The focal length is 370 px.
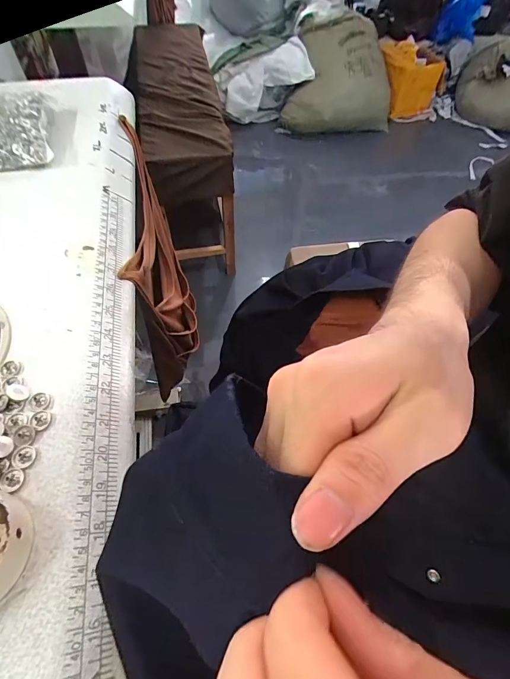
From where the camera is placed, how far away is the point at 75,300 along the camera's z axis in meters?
0.316

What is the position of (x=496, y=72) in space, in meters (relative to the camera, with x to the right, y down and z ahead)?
(1.107, -1.224, 1.681)

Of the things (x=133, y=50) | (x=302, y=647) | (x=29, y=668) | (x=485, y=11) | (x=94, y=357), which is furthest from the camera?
(x=485, y=11)

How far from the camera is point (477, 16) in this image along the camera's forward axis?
1.814 meters

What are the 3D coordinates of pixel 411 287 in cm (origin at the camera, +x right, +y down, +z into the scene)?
(9.2, -3.1, 21.6)

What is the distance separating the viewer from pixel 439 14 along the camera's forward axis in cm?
189.1

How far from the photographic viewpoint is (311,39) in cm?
156.8

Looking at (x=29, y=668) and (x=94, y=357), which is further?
(x=94, y=357)

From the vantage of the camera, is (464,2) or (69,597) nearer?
(69,597)

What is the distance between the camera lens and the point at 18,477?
238 mm

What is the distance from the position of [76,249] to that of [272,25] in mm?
1776

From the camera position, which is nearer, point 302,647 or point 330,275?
point 302,647

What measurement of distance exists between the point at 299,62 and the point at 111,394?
75.54 inches

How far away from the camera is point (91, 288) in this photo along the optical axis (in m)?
0.325

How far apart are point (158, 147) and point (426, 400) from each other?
1.012 meters

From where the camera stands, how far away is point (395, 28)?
72.83 inches

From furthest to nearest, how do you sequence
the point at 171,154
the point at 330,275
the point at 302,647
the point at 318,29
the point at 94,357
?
the point at 318,29
the point at 171,154
the point at 330,275
the point at 94,357
the point at 302,647

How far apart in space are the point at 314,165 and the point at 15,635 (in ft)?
7.072

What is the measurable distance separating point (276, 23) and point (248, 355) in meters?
1.674

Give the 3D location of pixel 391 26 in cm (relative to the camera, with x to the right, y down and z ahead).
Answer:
(68.0, -156.5, 183.2)

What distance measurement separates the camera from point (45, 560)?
0.709ft

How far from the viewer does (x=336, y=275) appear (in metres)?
0.553

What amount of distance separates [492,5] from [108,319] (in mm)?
2582
